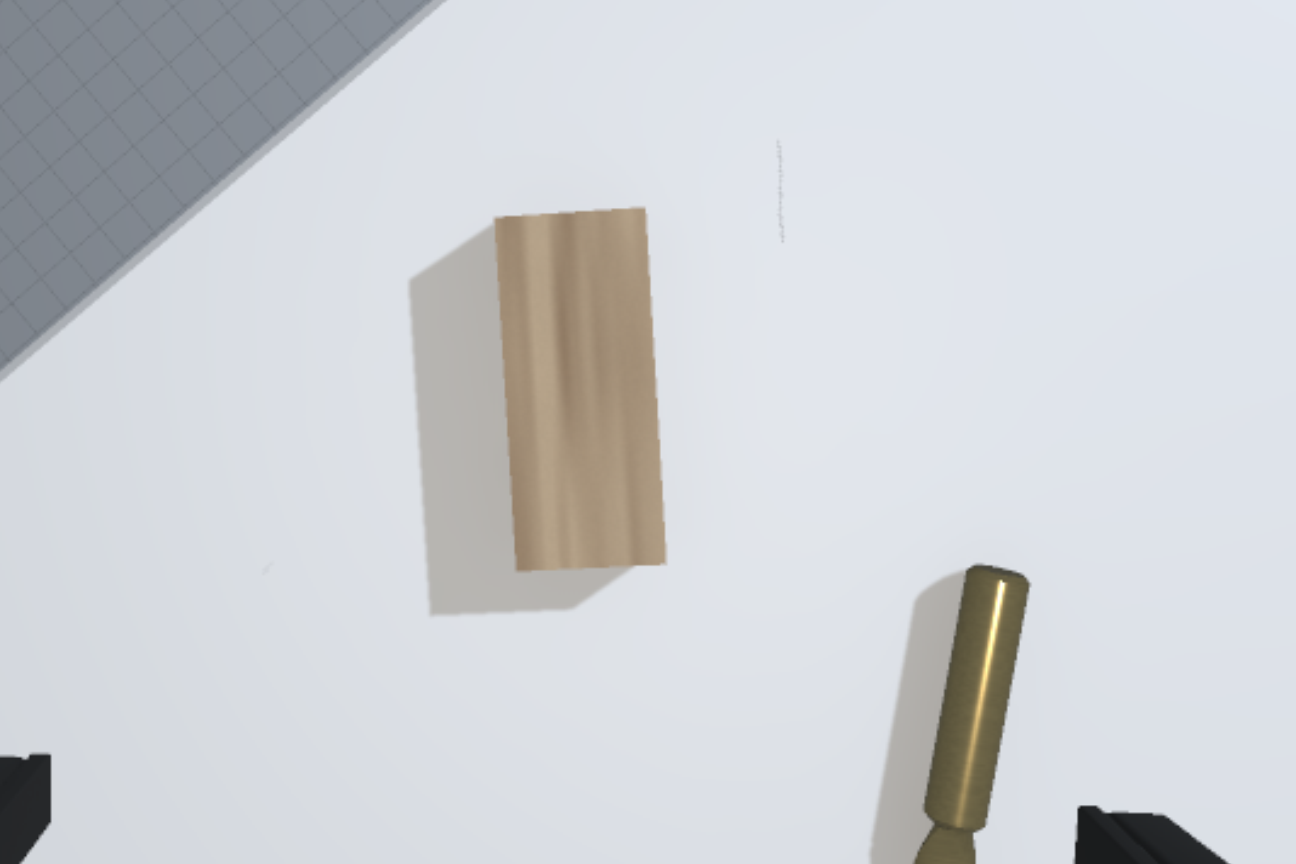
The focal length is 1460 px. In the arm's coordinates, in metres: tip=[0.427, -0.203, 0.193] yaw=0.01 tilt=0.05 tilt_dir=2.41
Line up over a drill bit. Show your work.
Drill bit: at (969, 736)
Going straight down, the gripper lands at: (553, 600)
Error right in the picture ≈ 0.068 m
Error up in the picture ≈ -0.016 m
Picture right, in the arm's axes = (cos(yaw), sin(yaw)) = (cos(0.01), sin(0.01)) = (1.000, 0.010)
Picture up, in the arm's axes = (-sin(yaw), cos(yaw)) = (-0.010, 1.000)
Move = error right · picture right + error up · picture up = 0.068 · (1.000, 0.010) + (-0.016) · (-0.010, 1.000) = (0.068, -0.015) m
Target = tip + move = (0.427, -0.203) + (0.068, -0.015) = (0.495, -0.218) m
Distance to move = √(0.068² + (-0.015)²) = 0.070 m
Lined up before moving (within 0.02 m)? 0.070 ≥ 0.02, so no
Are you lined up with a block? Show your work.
Block: at (581, 389)
Going straight down, the gripper lands at: (553, 600)
Error right in the picture ≈ 0.003 m
Error up in the picture ≈ 0.038 m
Picture right, in the arm's axes = (cos(yaw), sin(yaw)) = (cos(0.01), sin(0.01)) = (1.000, 0.010)
Picture up, in the arm's axes = (-sin(yaw), cos(yaw)) = (-0.010, 1.000)
Move = error right · picture right + error up · picture up = 0.003 · (1.000, 0.010) + 0.038 · (-0.010, 1.000) = (0.003, 0.038) m
Target = tip + move = (0.427, -0.203) + (0.003, 0.038) = (0.430, -0.165) m
Distance to move = √(0.003² + 0.038²) = 0.038 m
Lined up (within 0.02 m)? 0.038 ≥ 0.02, so no
